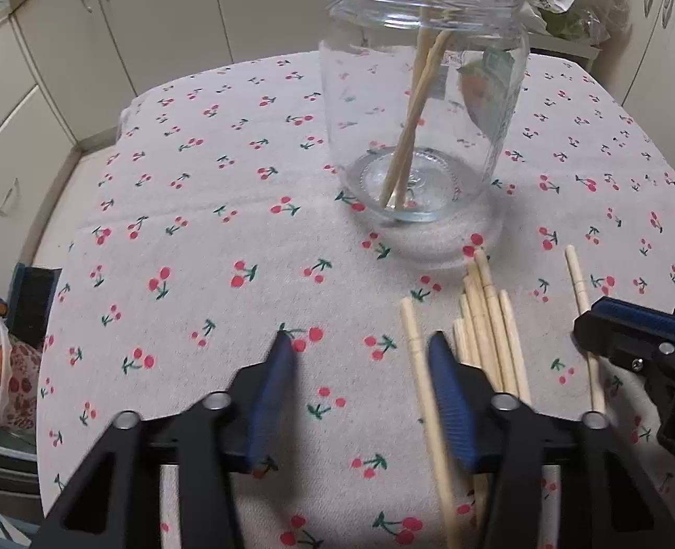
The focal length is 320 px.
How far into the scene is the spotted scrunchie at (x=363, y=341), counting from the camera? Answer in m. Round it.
This image doesn't seem to have a spotted scrunchie in it.
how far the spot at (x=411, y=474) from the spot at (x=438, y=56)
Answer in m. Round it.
0.14 m
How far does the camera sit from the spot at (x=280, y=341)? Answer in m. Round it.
0.12 m
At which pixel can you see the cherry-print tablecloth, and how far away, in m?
(x=192, y=241), 0.15 m
